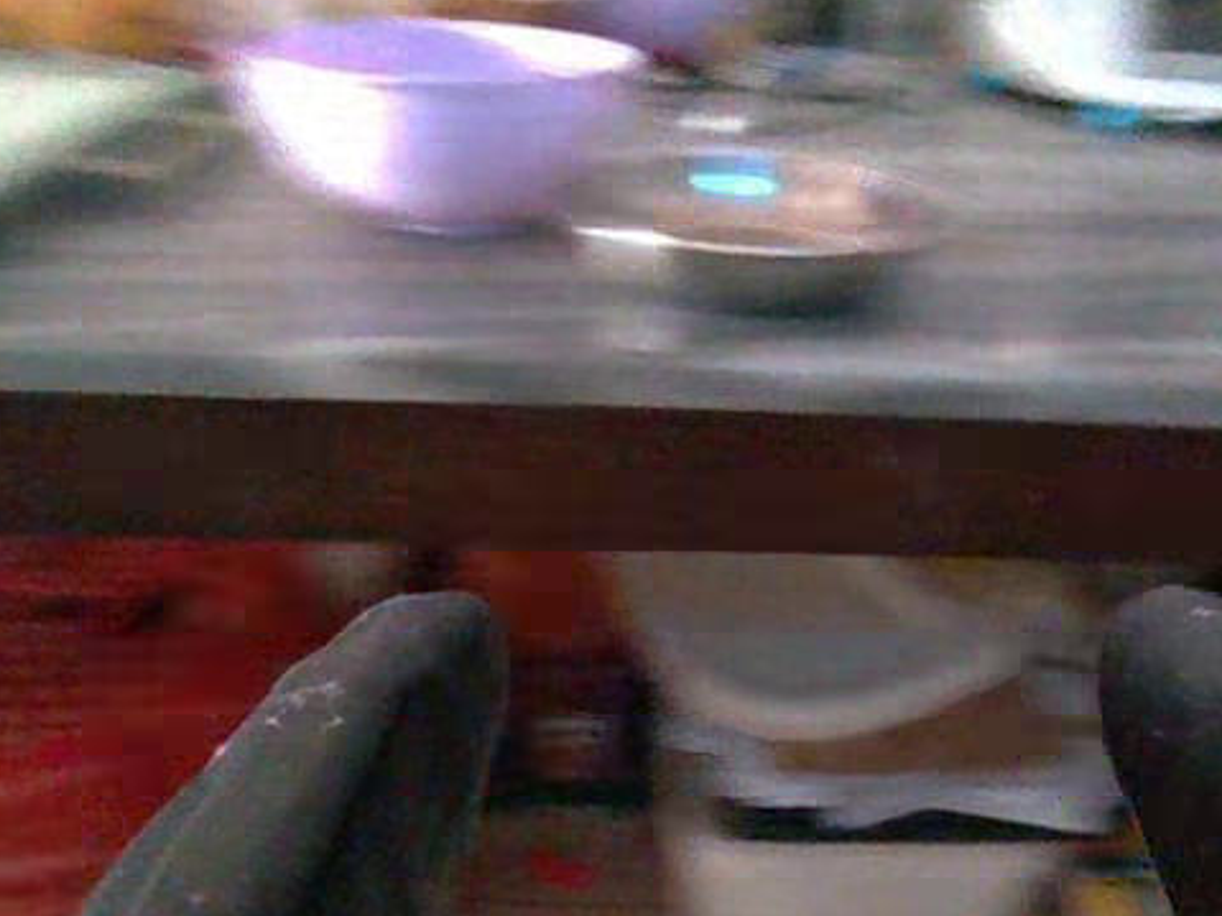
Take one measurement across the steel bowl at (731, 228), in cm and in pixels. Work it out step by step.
Actual size ≈ 14.7 cm
Edges: (575, 217), (933, 244)
Size in the image = √((933 − 575)² + (244 − 217)²) = 359 px
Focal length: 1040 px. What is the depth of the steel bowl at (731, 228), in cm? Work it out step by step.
Distance = focal length × actual size / size in the image = 1040 × 14.7 / 359 = 42.6 cm
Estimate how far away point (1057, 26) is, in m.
0.641
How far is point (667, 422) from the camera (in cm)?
33.3
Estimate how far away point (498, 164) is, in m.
0.370
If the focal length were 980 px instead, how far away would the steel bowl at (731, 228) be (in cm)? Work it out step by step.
Distance = focal length × actual size / size in the image = 980 × 14.7 / 359 = 40.1 cm
